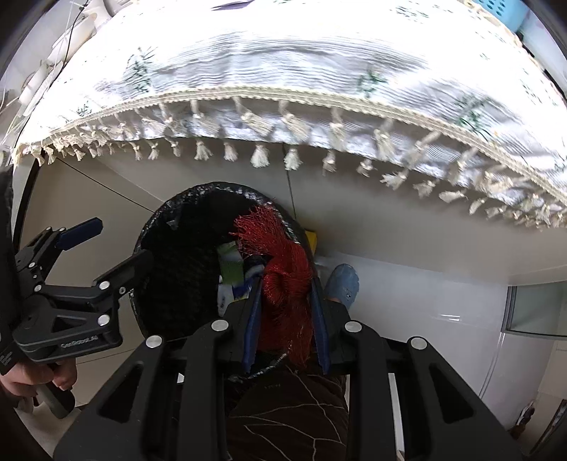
Along the camera's viewing axis, pixel [119, 147] is 194 mm out.
Between pixel [443, 73] and pixel [305, 157], the lens is nearest to pixel [443, 73].
From the viewpoint of this photo, pixel [290, 296] is 113 mm away.
The distance between the lens and pixel [230, 127] is 148 mm.
Of pixel [339, 244] and pixel [279, 181], the shallower in depth is pixel [279, 181].
From pixel [443, 73] to pixel [230, 127] it is 144 mm.
